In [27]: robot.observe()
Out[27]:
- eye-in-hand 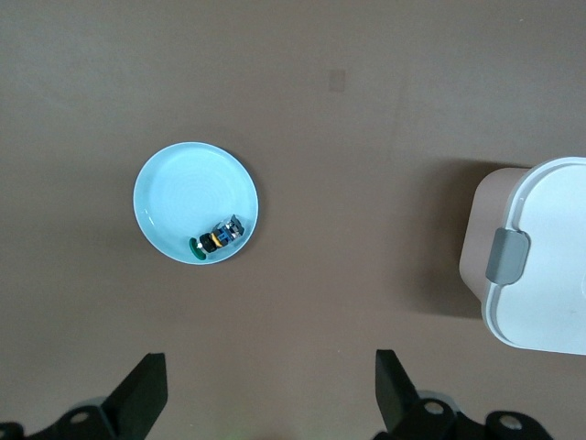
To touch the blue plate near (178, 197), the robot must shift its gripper 6.7 in to the left, 2.7 in up and 15.1 in forward.
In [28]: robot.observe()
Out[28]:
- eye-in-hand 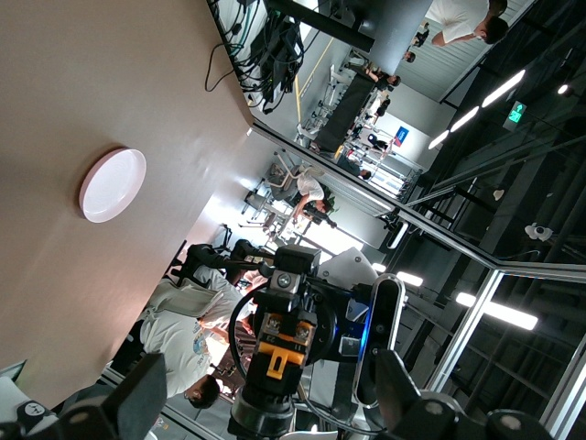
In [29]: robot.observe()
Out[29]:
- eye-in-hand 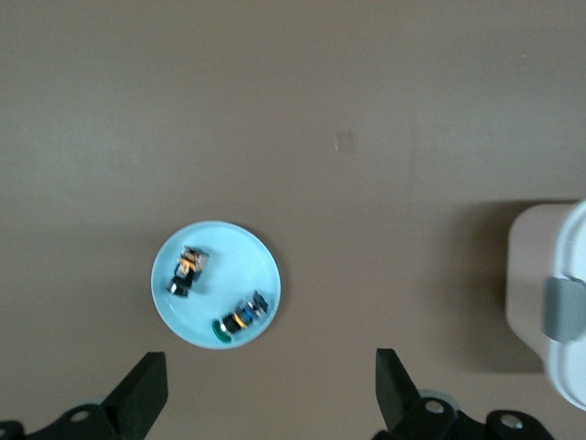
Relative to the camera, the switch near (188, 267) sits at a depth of 19.7 in.
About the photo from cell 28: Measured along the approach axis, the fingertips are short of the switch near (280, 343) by 5.5 in.
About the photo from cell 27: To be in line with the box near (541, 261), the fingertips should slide 11.8 in to the right.
